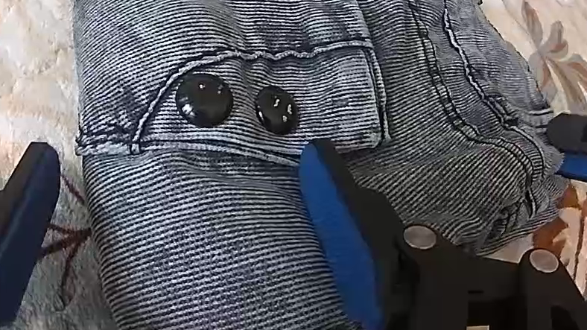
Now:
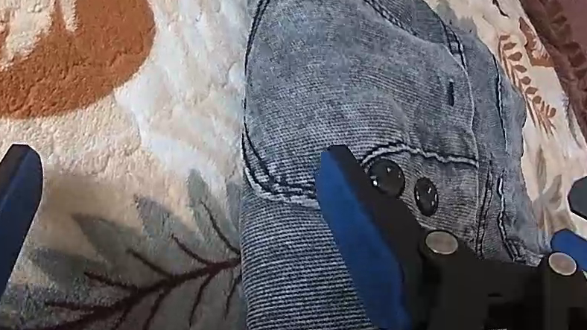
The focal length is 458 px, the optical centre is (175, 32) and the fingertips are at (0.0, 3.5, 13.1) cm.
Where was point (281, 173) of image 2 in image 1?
[86, 123]
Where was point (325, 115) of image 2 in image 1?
[118, 43]
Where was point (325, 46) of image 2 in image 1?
out of view
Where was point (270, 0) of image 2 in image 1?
out of view
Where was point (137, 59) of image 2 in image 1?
out of view
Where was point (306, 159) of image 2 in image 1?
[105, 99]
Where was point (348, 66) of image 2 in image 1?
out of view
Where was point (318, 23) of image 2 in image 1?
out of view
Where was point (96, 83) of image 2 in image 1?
out of view
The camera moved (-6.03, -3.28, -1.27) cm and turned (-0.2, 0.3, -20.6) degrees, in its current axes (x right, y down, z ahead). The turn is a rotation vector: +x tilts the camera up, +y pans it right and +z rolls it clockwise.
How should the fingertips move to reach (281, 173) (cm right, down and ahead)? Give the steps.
Match in image 1: (86, 123)
Lens distortion: small
With the camera's turn undone = (86, 123) rotated by (0.2, -0.3, 20.6) degrees = (58, 84)
Disparity in x = 58 - 281 = -223 px
Pixels from centre = 58 - 175 = -117 px
Depth = (focal length * move right - pixels from centre * move ahead) / disparity = (458 * (-6.03) - (-117) * (-1.27)) / (-223) = (-2761.74 - 148.59) / (-223) = -2910.33 / (-223) = 13.1 cm
Right of the camera ~ 3.2 cm
Down from the camera ~ 4.2 cm
From the fingertips = (right, down, depth) - fingertips = (3.2, 4.2, 13.1) - (0.0, 3.5, 13.1) = (3.2, 0.7, 0.0) cm
Between the fingers? maybe
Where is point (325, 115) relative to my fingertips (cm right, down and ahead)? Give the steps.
Match in image 1: (118, 43)
Lens distortion: small
With the camera's turn undone = (118, 43) rotated by (0.2, -0.3, 20.6) degrees = (116, 20)
Disparity in x = 116 - 325 = -209 px
Pixels from centre = 116 - 175 = -59 px
Depth = (focal length * move right - pixels from centre * move ahead) / disparity = (458 * (-6.03) - (-59) * (-1.27)) / (-209) = (-2761.74 - 74.93) / (-209) = -2836.67 / (-209) = 13.6 cm
Right of the camera ~ 4.6 cm
Down from the camera ~ 2.6 cm
From the fingertips = (right, down, depth) - fingertips = (4.6, 2.6, 13.6) - (0.0, 3.5, 13.1) = (4.6, -0.9, 0.5) cm
Between the fingers? maybe
